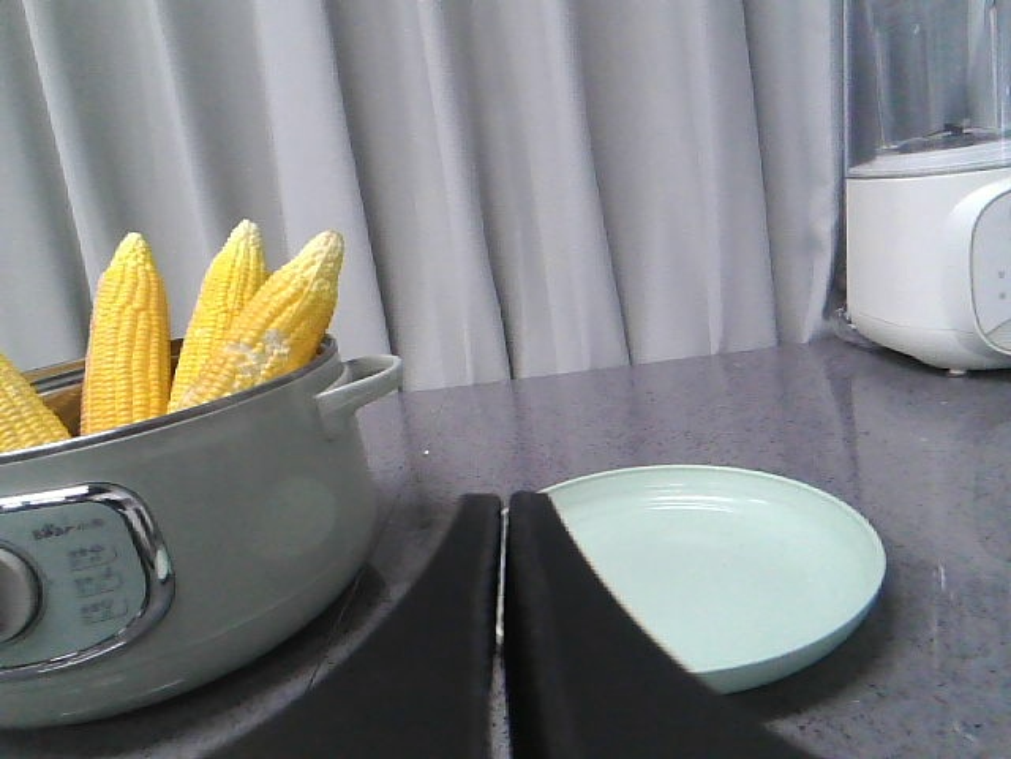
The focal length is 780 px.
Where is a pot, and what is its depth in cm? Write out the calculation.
Location: (174, 541)
Edge pixels: (155, 419), (243, 663)
Size in the image = √((243 - 155)² + (663 - 419)²) = 259 px
True size ≈ 12.0 cm
Depth = focal length · true size / size in the image = 780 · 12.0 / 259 = 36.1 cm
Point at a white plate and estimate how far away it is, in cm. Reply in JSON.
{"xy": [749, 573], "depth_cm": 38.6}
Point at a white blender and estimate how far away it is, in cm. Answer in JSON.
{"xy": [928, 62], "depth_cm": 69.3}
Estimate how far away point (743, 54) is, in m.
0.765
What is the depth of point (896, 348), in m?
0.696
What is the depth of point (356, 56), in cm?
79.7
